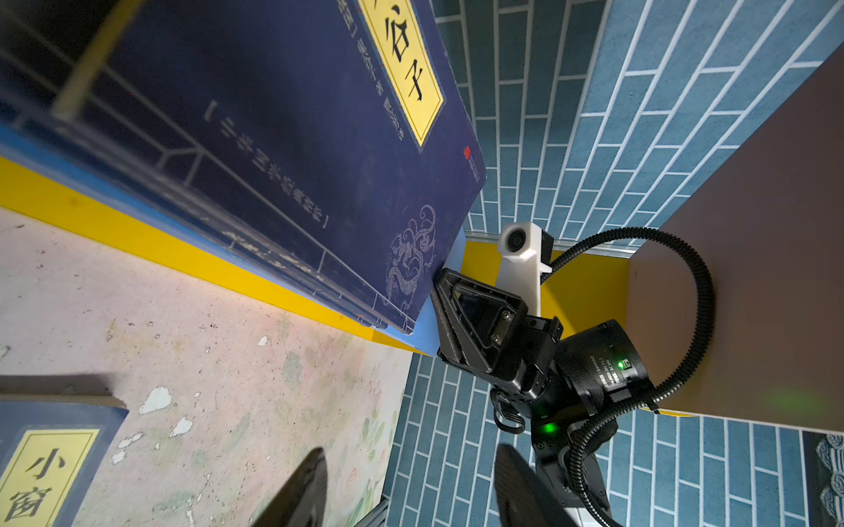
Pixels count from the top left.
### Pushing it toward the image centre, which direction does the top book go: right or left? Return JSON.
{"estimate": "right"}

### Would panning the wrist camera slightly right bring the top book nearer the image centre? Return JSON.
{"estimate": "no"}

